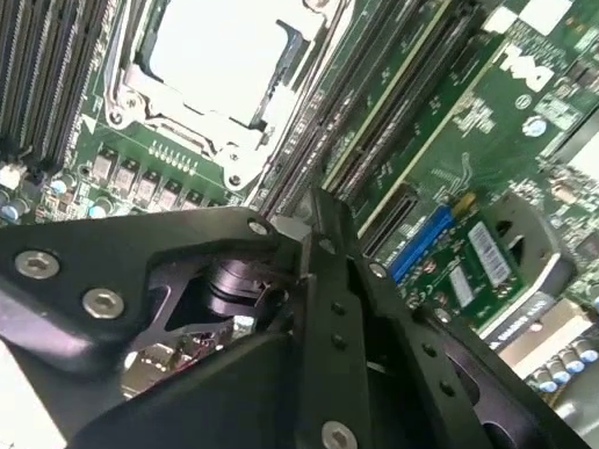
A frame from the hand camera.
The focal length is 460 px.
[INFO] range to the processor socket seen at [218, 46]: 17.0cm.
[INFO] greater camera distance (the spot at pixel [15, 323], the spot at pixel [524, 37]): The spot at pixel [524, 37].
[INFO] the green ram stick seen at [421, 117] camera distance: 17.4cm.
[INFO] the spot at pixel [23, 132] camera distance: 19.8cm.
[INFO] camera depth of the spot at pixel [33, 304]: 6.4cm.
